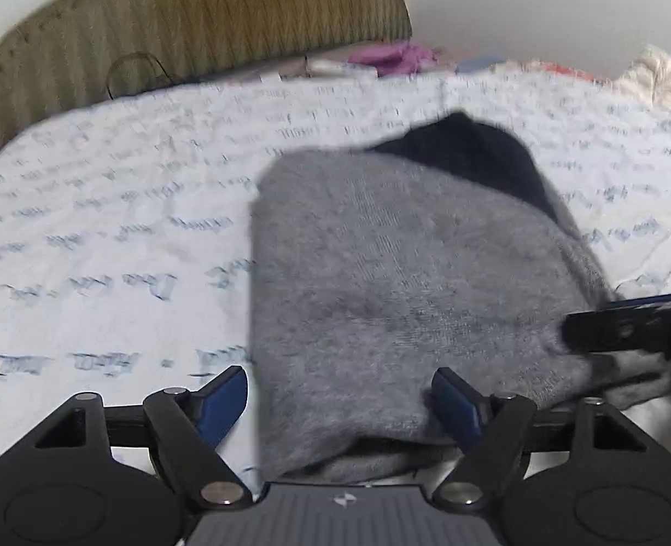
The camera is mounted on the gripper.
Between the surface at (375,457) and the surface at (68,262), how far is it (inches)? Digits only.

10

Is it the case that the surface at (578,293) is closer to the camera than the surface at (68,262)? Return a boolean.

true

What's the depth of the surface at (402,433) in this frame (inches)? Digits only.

5

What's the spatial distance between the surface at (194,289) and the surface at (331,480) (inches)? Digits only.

5

